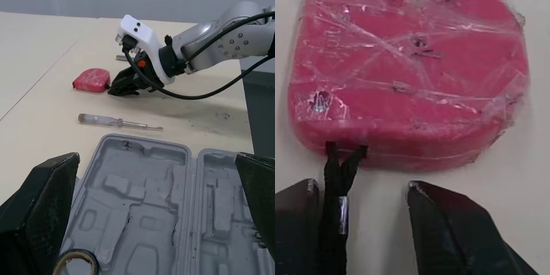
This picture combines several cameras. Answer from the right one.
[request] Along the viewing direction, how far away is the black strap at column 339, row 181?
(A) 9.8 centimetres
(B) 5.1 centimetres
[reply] A
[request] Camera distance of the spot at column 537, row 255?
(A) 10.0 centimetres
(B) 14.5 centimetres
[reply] A
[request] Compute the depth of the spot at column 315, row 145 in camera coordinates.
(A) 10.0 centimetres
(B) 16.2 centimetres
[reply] A
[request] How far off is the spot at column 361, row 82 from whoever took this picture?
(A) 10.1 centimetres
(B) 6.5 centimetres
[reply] A
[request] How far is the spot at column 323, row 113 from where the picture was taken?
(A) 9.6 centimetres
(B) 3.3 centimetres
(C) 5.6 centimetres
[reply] A
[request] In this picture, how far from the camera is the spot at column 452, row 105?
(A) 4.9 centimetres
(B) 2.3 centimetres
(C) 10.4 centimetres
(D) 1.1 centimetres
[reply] C
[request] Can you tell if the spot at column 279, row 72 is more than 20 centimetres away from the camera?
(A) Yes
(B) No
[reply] B
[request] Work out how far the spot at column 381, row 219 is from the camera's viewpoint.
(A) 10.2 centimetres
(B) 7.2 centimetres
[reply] A
